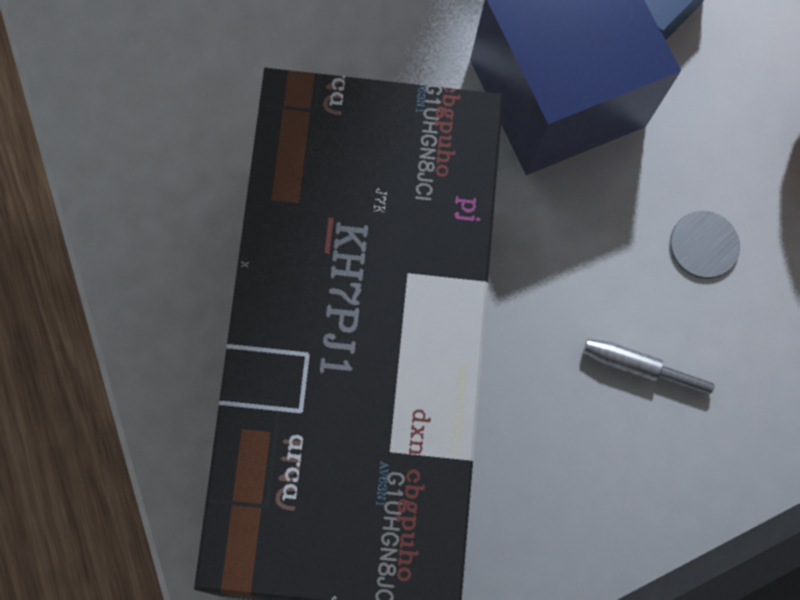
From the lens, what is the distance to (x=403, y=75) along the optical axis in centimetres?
42.4

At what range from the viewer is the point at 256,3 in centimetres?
42.8

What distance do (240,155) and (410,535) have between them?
0.16 meters

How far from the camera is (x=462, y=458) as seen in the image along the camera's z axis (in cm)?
31.6

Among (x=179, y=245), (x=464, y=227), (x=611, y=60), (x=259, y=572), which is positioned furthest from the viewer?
(x=179, y=245)

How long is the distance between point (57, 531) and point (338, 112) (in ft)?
3.41

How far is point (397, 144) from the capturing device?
0.34 metres

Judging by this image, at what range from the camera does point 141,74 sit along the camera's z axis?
1.377 ft

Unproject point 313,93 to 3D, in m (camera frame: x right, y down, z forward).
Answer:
(-0.023, -0.055, 0.338)

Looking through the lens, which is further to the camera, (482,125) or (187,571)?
(187,571)

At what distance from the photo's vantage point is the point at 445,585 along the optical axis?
0.31 meters

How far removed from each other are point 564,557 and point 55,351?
3.357 ft

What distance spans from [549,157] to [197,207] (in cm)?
11.4

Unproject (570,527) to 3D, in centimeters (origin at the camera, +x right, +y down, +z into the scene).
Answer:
(5.2, 7.0, 39.0)

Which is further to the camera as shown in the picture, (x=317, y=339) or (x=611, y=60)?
(x=611, y=60)

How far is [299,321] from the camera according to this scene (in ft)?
1.06

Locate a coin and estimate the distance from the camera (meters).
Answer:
(704, 244), 0.413 meters

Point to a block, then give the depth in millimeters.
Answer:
[571, 72], 379 millimeters

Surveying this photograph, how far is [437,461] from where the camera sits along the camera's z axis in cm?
31.5
